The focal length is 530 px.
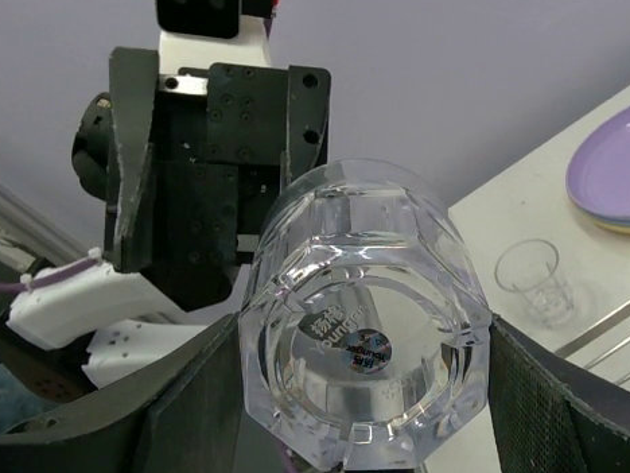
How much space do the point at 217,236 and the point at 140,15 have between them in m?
0.449

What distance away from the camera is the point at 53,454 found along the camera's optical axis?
0.192 ft

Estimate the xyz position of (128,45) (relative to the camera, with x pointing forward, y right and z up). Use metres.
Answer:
(0.624, -0.210, 0.216)

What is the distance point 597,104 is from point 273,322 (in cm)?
75.1

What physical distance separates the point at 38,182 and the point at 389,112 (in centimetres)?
45.6

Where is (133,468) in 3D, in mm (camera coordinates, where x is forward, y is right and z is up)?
(77, -26, -33)

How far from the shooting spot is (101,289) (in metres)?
0.446

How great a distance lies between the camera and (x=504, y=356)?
117 mm

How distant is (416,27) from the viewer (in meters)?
0.642

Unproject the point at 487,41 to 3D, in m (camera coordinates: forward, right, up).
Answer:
(0.658, 0.220, 0.249)

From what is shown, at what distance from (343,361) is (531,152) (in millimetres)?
652

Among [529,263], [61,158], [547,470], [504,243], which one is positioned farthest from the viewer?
[61,158]

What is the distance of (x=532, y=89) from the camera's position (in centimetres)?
70.0

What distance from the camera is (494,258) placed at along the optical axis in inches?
24.16

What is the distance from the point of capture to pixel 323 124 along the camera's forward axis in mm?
251

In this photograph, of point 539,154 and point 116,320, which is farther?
point 539,154

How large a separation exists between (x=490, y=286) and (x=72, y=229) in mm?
549

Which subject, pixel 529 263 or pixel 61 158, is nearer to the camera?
pixel 529 263

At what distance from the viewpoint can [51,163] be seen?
0.688 meters

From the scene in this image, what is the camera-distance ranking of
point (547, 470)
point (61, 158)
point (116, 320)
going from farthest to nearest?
point (61, 158) > point (116, 320) > point (547, 470)

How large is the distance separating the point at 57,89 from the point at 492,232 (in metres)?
0.543

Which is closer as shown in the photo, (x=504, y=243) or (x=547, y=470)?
(x=547, y=470)

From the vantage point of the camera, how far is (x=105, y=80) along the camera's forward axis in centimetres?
64.3
